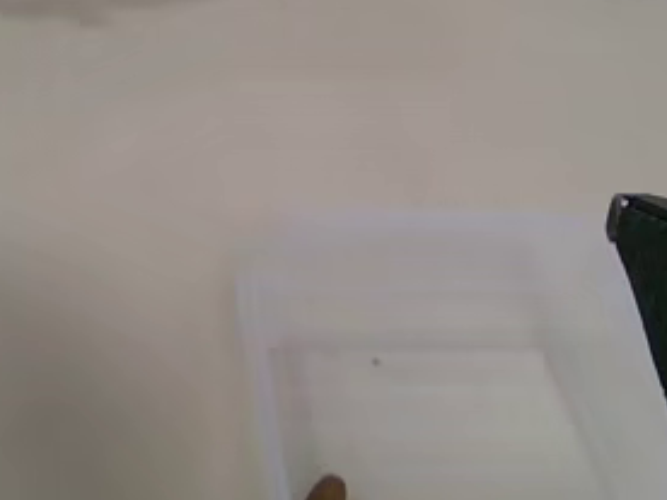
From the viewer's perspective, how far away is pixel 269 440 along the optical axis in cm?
24.3

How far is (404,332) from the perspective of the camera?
28.0 centimetres

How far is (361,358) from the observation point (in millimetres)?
270

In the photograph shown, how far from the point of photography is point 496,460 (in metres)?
0.254

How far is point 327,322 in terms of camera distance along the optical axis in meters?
0.278

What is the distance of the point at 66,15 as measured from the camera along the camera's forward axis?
0.380 metres

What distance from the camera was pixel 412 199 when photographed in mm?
327

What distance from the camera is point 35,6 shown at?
38.2 centimetres

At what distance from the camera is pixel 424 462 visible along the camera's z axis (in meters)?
0.248
